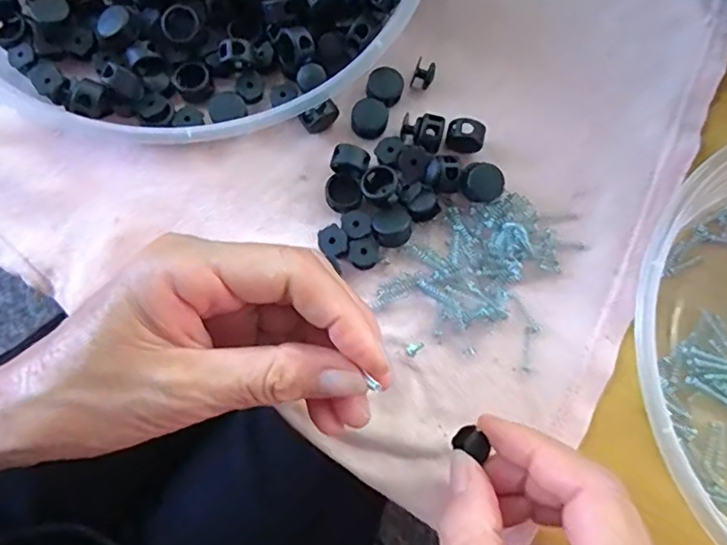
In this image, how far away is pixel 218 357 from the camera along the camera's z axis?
185 mm

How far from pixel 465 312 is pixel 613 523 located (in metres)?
0.099

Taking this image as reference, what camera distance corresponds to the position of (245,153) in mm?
263

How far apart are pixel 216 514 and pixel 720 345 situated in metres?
0.313

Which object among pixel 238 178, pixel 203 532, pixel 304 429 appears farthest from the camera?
pixel 203 532

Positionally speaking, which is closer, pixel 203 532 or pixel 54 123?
pixel 54 123

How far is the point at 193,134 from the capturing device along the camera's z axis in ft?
0.747

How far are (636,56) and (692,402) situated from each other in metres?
0.167

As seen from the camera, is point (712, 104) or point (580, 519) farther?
point (712, 104)

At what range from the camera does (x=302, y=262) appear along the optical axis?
180 millimetres

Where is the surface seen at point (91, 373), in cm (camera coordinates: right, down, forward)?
(-8.5, 3.2, 17.5)

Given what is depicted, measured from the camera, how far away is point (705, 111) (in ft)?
0.910

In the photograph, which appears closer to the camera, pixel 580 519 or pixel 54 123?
pixel 580 519

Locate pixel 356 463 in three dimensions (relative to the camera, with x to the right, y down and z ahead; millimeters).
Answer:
(-3, 79, 237)

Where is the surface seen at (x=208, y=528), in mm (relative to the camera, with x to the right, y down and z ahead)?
(-103, 169, 376)

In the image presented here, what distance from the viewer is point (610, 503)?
18.2 centimetres

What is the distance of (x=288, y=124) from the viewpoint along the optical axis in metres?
0.266

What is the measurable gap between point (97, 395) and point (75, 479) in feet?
0.721

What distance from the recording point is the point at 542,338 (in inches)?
9.97

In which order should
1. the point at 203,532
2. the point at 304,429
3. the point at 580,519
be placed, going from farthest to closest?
the point at 203,532, the point at 304,429, the point at 580,519

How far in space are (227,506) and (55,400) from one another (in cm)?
24.0

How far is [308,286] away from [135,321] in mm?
56

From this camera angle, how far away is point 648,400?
0.217 m
